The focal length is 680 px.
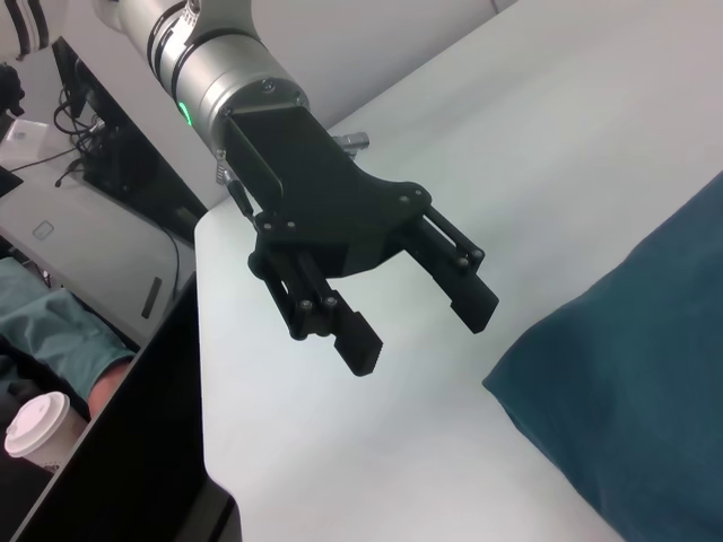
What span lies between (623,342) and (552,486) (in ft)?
0.275

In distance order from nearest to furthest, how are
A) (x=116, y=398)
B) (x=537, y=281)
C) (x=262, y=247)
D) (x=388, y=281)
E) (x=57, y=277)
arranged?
1. (x=262, y=247)
2. (x=537, y=281)
3. (x=388, y=281)
4. (x=116, y=398)
5. (x=57, y=277)

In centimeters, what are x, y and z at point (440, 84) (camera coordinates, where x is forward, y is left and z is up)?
(71.2, -7.4, 19.6)

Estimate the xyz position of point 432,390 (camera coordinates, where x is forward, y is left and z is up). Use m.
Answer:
(0.410, -0.038, -0.070)

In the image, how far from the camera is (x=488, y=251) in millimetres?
475

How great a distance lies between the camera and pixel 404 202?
294 millimetres

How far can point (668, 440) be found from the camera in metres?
0.308

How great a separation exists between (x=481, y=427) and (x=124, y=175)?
4.430 ft

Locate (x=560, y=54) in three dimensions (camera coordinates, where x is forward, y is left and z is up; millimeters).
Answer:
(618, -172, 196)

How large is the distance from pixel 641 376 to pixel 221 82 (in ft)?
0.804

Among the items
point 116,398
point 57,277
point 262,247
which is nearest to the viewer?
point 262,247

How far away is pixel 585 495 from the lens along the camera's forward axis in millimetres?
311

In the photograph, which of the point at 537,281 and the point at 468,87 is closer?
the point at 537,281

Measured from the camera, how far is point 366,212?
0.286 metres

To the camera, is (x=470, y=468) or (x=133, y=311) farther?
(x=133, y=311)

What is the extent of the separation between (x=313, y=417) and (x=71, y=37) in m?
0.469

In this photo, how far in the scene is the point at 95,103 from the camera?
1436 millimetres

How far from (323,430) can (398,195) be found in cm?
19.8

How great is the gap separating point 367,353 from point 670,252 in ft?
0.700

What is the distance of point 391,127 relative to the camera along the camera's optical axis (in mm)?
702

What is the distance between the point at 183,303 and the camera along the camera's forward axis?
2.227 ft

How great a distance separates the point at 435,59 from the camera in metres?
0.765

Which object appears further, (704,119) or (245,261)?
(245,261)
